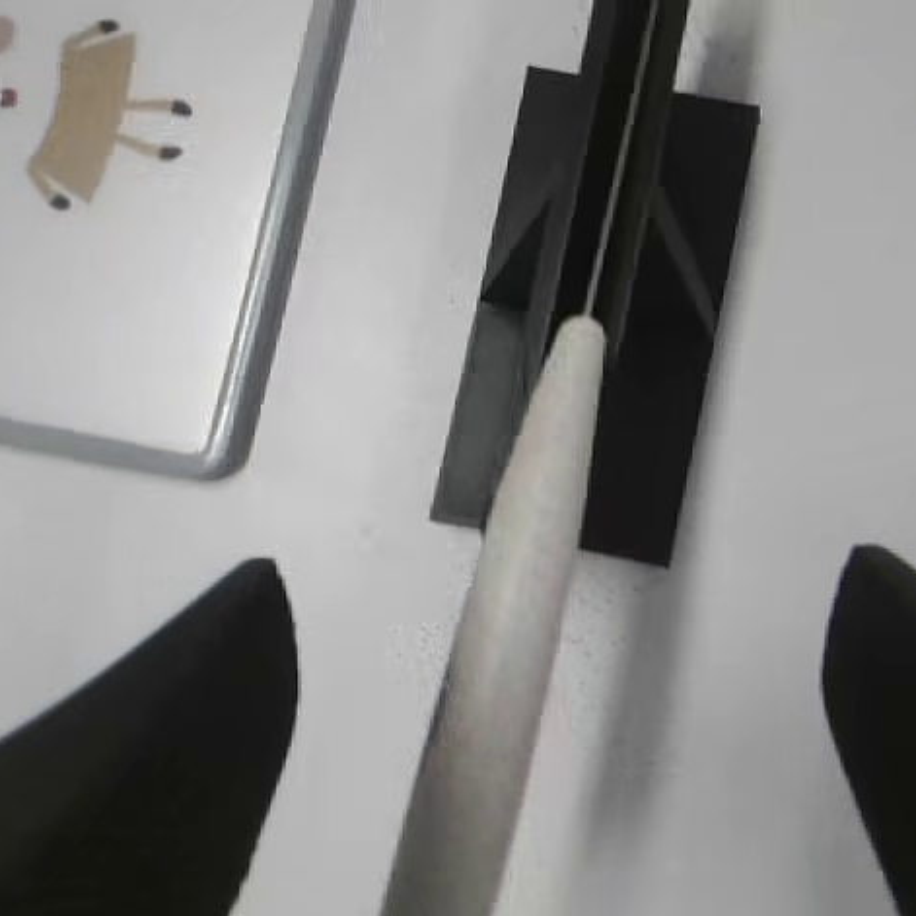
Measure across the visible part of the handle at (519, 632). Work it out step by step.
Real size: about 1.7 cm
Opposite edges: (462, 618), (558, 642)
Apparent size = sqrt((558 - 462)^2 + (642 - 618)^2) = 99 px
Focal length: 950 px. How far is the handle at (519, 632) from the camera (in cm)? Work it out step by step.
Depth = focal length * real size / apparent size = 950 * 1.7 / 99 = 16.3 cm
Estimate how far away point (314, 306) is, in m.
0.32
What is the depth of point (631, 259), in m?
0.18
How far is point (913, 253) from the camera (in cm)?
31.2
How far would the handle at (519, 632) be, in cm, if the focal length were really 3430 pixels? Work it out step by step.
Depth = focal length * real size / apparent size = 3430 * 1.7 / 99 = 58.9 cm
